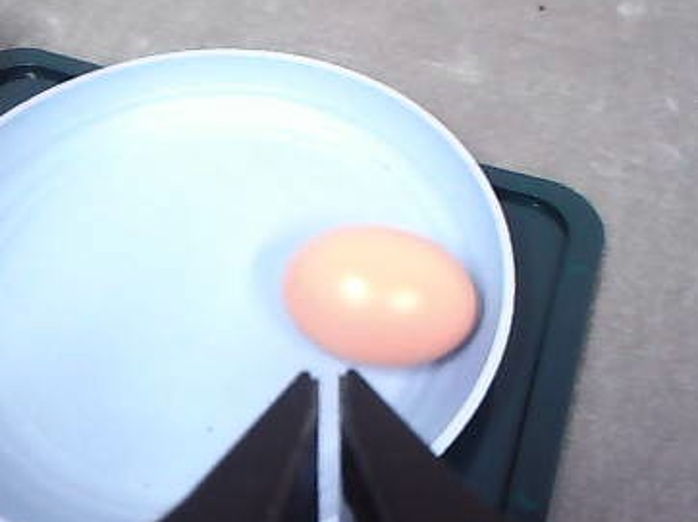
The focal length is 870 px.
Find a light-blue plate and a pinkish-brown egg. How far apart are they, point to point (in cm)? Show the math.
Light-blue plate: at (83, 334), depth ~ 28.6 cm
Pinkish-brown egg: at (378, 295), depth ~ 26.5 cm
Offset across the image ~ 9.6 cm
Depth offset = 28.6 - 26.5 = 2.1 cm
Distance = sqrt(offset across the image**2 + depth offset**2) = sqrt(9.6**2 + 2.1**2) = 9.8 cm
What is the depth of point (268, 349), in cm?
28.2
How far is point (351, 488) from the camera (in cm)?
9.6
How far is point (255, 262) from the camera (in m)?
0.30
